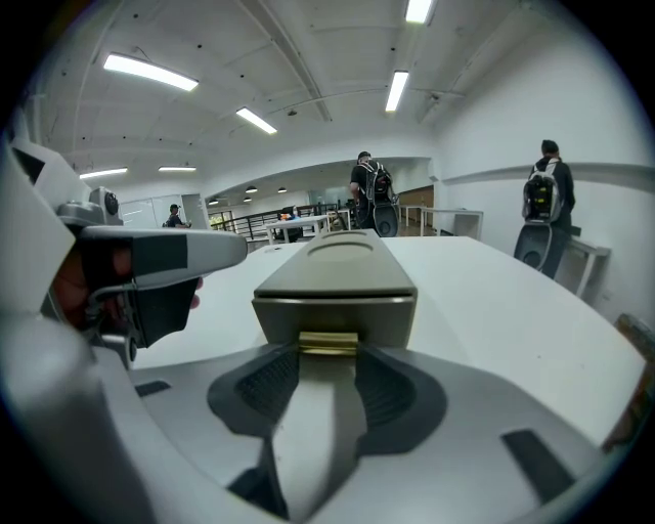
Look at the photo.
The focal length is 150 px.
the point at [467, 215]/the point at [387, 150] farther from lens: the point at [387, 150]
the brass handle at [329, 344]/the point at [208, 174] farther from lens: the point at [208, 174]
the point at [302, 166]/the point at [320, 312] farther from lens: the point at [302, 166]
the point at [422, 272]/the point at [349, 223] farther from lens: the point at [349, 223]
